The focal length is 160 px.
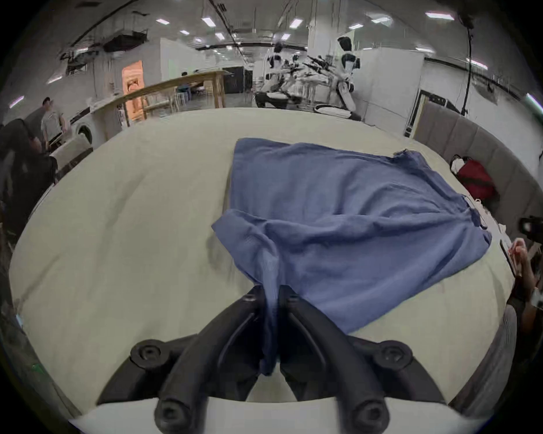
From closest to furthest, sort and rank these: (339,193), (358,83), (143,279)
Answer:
(143,279) → (339,193) → (358,83)

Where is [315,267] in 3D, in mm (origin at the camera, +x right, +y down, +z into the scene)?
(45, 52, 161)

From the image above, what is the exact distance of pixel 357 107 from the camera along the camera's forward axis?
259.7 cm

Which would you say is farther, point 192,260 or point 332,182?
point 332,182

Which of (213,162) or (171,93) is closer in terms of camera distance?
(213,162)

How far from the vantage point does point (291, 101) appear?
3762mm

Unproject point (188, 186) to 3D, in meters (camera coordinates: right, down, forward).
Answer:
(-0.123, -0.044, 0.221)

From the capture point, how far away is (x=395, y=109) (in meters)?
1.79

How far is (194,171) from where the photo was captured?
9.96 inches

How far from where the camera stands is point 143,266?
0.13 meters

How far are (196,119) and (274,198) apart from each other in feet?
2.02

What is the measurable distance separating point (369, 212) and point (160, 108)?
10.363 ft

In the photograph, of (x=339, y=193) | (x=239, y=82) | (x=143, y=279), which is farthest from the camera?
(x=239, y=82)

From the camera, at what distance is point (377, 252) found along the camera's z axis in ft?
0.58

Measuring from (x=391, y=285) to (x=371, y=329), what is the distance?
2.27 inches

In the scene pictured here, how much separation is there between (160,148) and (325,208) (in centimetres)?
42.0

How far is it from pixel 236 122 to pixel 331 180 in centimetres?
44.0

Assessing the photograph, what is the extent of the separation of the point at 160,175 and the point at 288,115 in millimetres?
622

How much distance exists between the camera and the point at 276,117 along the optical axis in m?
0.59

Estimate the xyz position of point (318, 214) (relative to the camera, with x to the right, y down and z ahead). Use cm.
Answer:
(6.2, -0.4, 20.9)

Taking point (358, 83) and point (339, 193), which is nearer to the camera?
point (339, 193)

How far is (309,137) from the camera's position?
1.351ft

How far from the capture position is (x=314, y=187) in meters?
0.24
